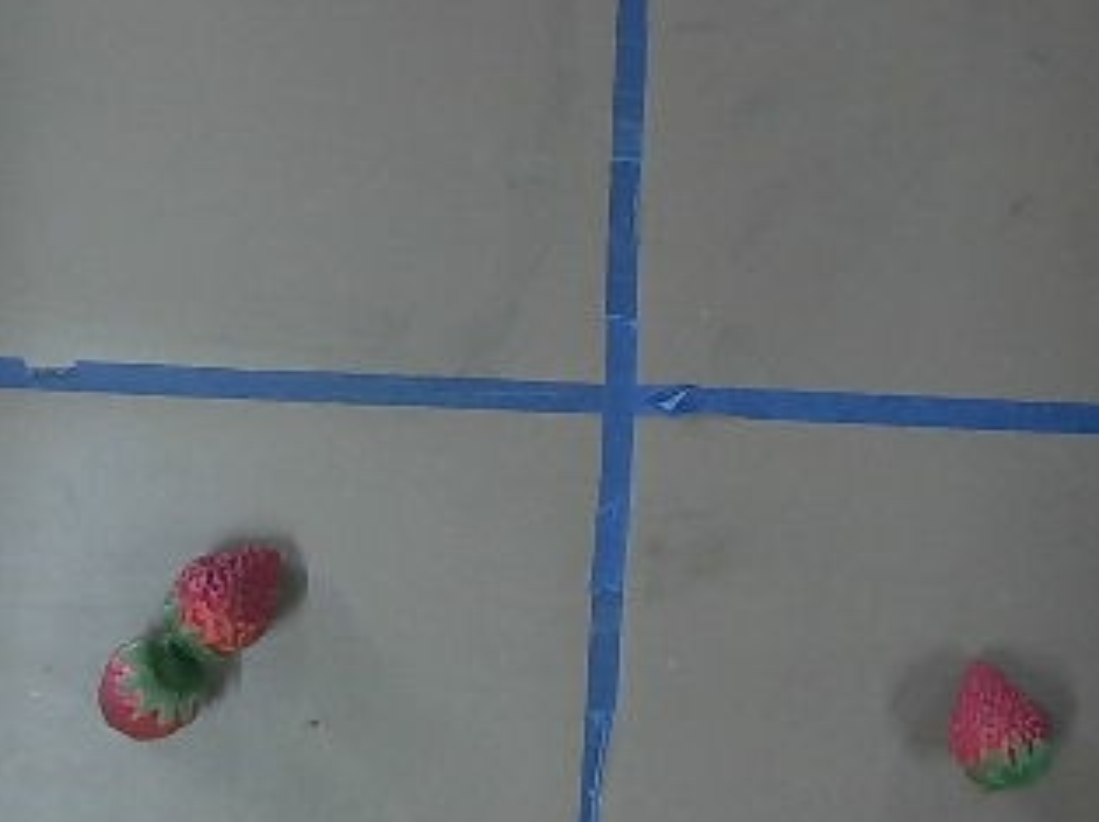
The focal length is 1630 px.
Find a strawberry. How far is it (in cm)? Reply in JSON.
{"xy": [1002, 732], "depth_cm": 49.4}
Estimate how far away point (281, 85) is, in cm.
51.1
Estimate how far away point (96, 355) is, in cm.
51.4
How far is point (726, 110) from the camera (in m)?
0.511
